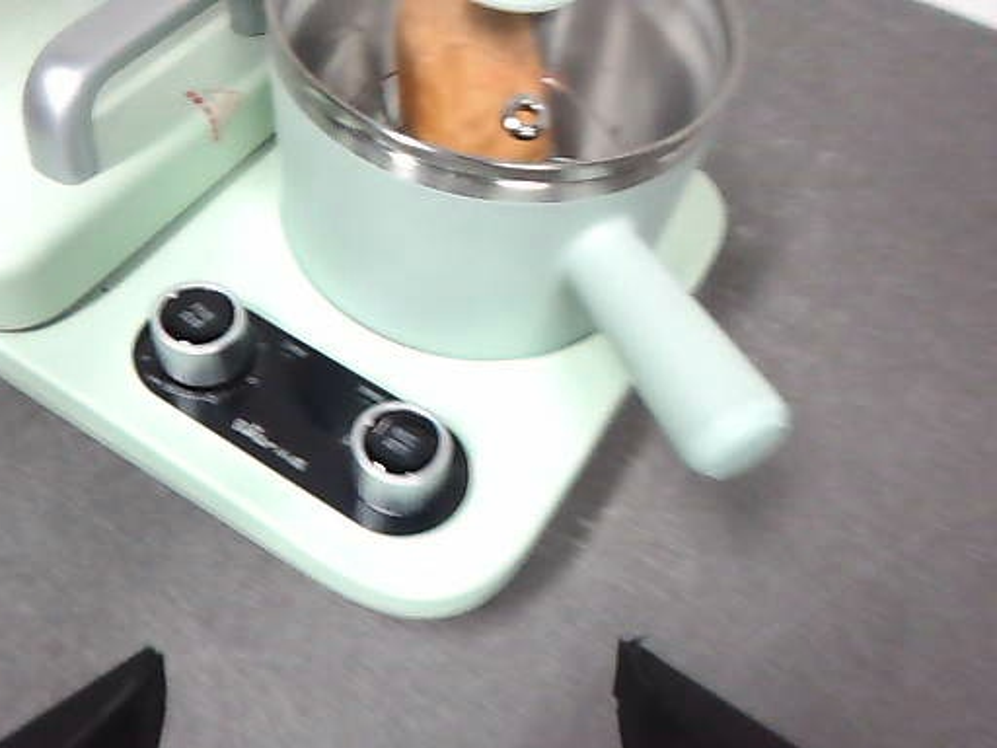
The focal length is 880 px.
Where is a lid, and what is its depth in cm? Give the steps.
Position in the image: (483, 98)
Edge pixels: (298, 100), (725, 100)
Span in the image = 725 - 298 = 427 px
Physical span: about 13.5 cm
Distance = focal length * physical span / span in the image = 880 * 13.5 / 427 = 27.8 cm
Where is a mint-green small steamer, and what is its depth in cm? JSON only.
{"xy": [458, 254], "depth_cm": 28.6}
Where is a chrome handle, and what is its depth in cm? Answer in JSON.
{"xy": [121, 30], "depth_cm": 30.8}
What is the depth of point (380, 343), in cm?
33.4
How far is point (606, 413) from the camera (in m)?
0.32
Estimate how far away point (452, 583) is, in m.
0.28
